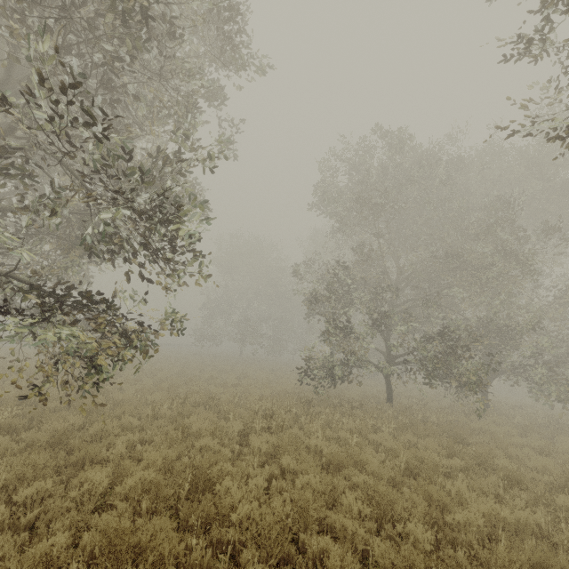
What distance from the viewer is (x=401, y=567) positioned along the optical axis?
377 cm

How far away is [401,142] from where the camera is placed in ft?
41.9

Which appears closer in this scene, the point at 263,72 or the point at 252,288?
the point at 263,72

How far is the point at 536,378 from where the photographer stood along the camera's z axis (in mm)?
13164

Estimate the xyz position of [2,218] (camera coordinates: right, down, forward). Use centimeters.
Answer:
(-769, -180, 775)

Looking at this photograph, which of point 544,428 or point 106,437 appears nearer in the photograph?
point 106,437

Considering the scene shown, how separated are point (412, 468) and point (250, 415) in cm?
477

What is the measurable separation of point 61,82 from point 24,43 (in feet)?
11.3

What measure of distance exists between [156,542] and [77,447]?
3.82m

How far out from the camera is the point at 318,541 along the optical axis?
4113 mm

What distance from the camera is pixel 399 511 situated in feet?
15.7

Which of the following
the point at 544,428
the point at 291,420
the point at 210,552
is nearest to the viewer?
the point at 210,552

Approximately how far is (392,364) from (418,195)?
348 inches

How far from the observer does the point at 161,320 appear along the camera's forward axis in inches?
276

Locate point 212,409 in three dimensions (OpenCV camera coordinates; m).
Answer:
(-2.67, 4.65, 10.60)

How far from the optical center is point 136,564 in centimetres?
354

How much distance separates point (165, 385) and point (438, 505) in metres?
12.0

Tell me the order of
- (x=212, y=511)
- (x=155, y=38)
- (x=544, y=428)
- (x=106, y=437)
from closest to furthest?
(x=212, y=511) → (x=155, y=38) → (x=106, y=437) → (x=544, y=428)

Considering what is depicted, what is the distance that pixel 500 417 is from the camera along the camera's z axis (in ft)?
45.6

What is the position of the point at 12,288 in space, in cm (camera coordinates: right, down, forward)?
(-513, 8, 538)

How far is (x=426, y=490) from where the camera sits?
5434 millimetres

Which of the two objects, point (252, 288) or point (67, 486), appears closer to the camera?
point (67, 486)

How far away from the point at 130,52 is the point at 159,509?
749 centimetres
